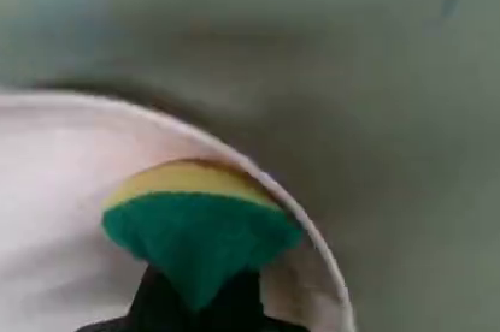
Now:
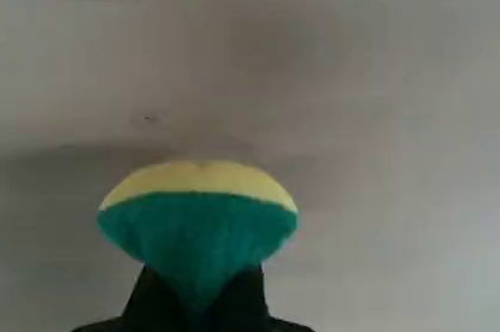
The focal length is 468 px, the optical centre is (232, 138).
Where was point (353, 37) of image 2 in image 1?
out of view
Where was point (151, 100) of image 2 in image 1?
out of view
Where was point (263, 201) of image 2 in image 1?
moved
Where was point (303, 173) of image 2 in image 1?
out of view
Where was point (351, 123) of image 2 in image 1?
out of view
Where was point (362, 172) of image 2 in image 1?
out of view
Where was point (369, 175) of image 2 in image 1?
out of view
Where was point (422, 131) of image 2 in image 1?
out of view
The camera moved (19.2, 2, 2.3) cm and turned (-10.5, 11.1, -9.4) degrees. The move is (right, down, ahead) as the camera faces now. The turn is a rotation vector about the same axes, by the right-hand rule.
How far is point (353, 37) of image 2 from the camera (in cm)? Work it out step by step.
Same point in image 1: out of view, so can't triangulate
Estimated depth ≈ 18.0 cm
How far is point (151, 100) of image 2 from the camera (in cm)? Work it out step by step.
Same point in image 1: out of view, so can't triangulate
Estimated depth ≈ 18.0 cm
